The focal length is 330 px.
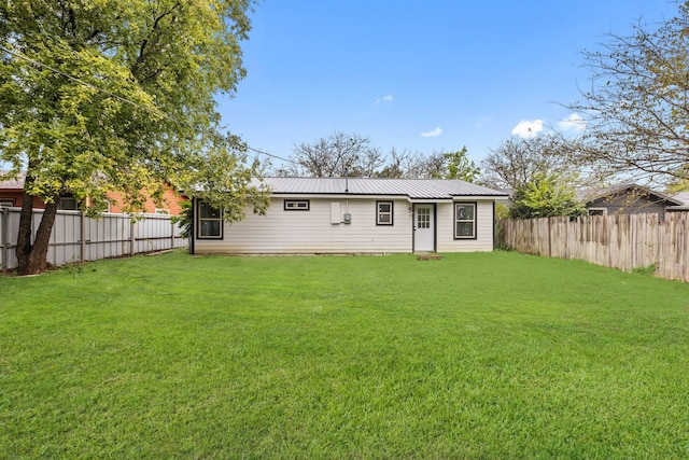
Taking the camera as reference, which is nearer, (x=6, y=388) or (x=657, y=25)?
(x=6, y=388)

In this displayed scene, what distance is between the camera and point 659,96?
4828 mm

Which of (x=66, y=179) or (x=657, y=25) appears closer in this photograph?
(x=657, y=25)

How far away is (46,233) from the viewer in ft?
25.3

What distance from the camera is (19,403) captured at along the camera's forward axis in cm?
212

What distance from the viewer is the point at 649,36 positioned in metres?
4.93

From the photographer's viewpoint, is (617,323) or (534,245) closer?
(617,323)

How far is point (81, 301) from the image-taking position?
15.7 ft

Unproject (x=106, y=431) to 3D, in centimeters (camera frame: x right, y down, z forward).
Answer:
(-134, 113, 188)

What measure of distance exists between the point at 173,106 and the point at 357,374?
877 cm

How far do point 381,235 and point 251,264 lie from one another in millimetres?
5229

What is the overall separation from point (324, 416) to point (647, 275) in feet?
29.6

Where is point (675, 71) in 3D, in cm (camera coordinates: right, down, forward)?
(465, -222, 469)

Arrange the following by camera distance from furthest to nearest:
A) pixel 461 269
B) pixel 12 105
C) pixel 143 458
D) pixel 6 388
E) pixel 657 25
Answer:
pixel 461 269, pixel 12 105, pixel 657 25, pixel 6 388, pixel 143 458

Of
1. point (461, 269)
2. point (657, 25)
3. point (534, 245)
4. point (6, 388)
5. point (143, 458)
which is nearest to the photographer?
point (143, 458)

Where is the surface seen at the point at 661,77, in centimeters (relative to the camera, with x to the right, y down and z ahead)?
(451, -218, 475)

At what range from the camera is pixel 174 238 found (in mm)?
15422

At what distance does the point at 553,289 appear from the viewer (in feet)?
19.8

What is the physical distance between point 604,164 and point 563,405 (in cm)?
466

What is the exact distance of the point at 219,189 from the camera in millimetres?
9938

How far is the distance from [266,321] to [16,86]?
21.4ft

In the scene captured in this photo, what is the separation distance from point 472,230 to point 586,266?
4.53m

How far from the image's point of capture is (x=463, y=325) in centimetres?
376
